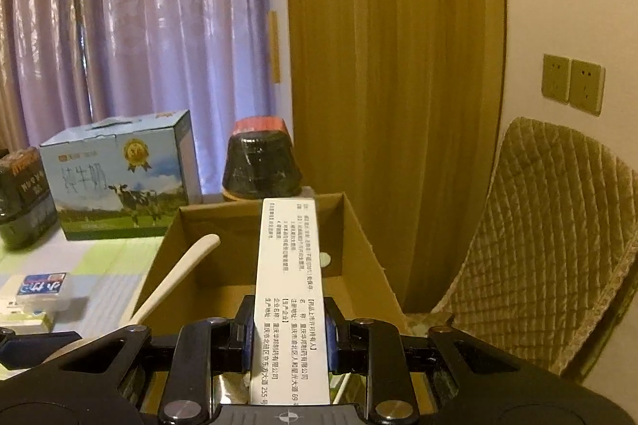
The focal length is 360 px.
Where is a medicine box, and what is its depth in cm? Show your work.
Position in the image: (291, 310)
Edge pixels: (254, 302), (323, 301)
Size in the image = sqrt((323 - 254)^2 + (302 - 301)^2) = 69 px
True size ≈ 2.4 cm
Depth = focal length * true size / size in the image = 360 * 2.4 / 69 = 12.5 cm
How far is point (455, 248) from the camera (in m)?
0.915
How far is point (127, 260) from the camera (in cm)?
57.1
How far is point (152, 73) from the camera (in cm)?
139.7
